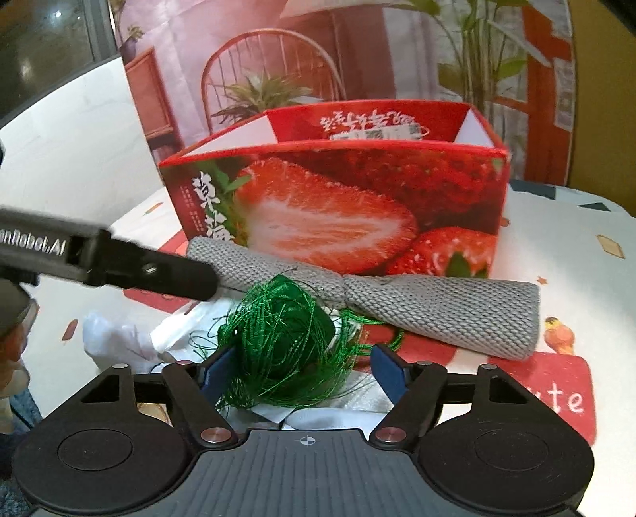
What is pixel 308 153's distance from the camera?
0.200 m

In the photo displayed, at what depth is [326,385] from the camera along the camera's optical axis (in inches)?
7.22

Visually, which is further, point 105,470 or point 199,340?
point 199,340

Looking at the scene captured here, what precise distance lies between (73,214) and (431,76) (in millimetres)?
1400

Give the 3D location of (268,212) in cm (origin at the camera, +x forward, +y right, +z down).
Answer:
(25.1, -3.2, -5.6)

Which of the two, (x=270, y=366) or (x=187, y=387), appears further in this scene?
(x=270, y=366)

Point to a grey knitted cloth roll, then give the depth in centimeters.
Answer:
[437,306], 19.4 centimeters

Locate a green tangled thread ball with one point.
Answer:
(278, 342)

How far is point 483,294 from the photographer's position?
0.595 ft

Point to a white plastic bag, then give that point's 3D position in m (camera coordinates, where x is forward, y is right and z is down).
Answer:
(179, 330), at (0.244, -0.112, 0.046)

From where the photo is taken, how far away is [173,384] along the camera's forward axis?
7.6 centimetres

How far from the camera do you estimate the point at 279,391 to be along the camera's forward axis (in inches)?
6.23

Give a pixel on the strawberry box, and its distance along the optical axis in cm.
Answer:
[338,211], 22.4 cm

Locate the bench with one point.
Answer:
(576, 247)

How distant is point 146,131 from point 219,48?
47.7 centimetres

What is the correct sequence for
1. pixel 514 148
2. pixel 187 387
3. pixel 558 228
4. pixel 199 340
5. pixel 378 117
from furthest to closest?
pixel 514 148 > pixel 378 117 > pixel 558 228 > pixel 199 340 > pixel 187 387

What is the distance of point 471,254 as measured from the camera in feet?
0.645

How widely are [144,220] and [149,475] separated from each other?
561 mm

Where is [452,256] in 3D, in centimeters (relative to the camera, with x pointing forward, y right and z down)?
(20.6, 11.1, -1.6)

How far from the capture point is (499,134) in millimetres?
478

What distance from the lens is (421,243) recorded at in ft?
0.692

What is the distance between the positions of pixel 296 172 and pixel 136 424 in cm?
19.9
